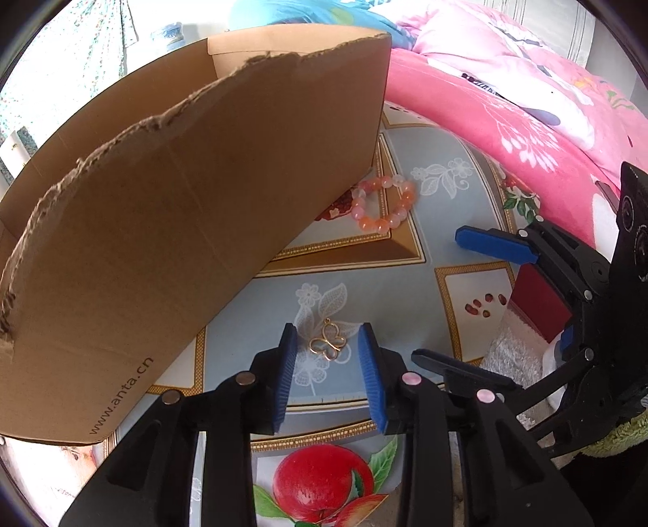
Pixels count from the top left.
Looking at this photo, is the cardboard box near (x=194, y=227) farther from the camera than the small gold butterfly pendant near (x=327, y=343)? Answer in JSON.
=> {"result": false}
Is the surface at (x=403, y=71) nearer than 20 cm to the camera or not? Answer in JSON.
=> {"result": false}
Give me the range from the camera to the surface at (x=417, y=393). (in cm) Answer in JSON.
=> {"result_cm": 7.0}
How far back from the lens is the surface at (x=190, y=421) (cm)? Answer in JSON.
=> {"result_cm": 6.3}
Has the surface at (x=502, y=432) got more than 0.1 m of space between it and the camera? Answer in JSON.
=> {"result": false}
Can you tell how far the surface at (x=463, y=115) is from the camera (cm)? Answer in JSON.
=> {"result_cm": 22.1}
